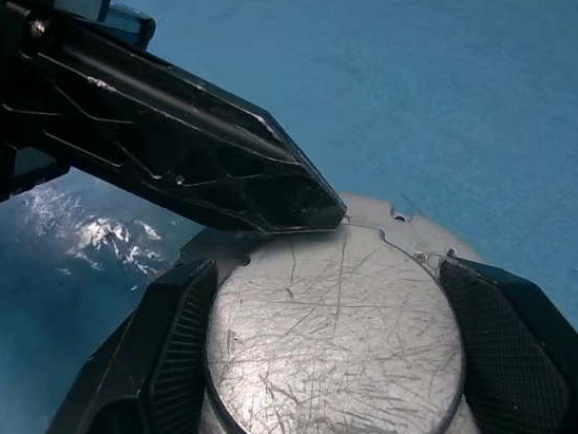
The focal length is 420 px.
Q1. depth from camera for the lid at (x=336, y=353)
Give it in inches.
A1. approximately 3.3 inches

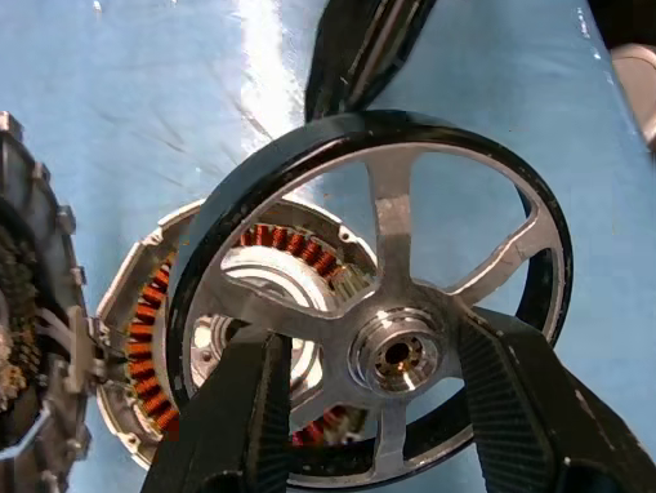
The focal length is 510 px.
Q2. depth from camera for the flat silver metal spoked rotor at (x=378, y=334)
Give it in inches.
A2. approximately 3.8 inches

